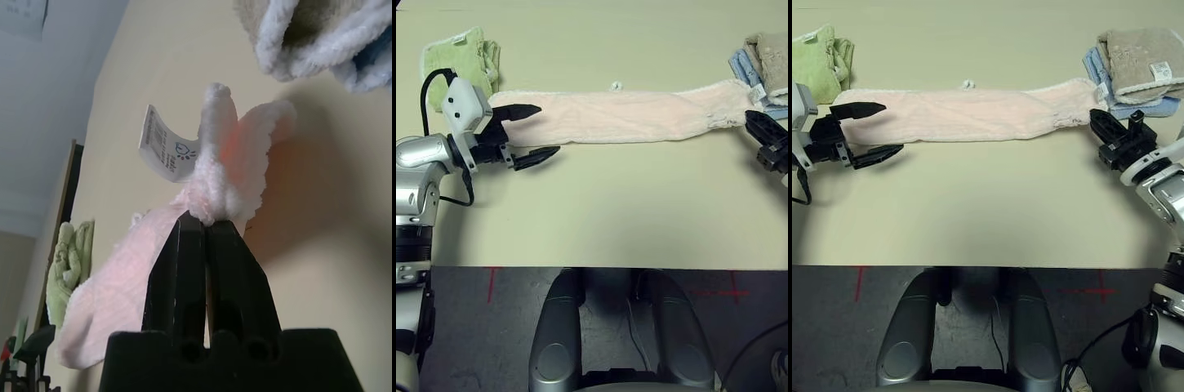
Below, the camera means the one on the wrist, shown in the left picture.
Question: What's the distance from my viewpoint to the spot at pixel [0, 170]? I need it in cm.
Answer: approx. 193.0 cm

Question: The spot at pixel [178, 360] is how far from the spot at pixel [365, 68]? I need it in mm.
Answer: approx. 118 mm

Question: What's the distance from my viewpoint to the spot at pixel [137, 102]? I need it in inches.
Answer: approx. 22.2 in

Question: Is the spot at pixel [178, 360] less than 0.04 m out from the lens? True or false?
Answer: false

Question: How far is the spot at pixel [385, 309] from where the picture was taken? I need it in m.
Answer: approx. 0.121 m

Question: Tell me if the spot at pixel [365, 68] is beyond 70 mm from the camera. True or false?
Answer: true

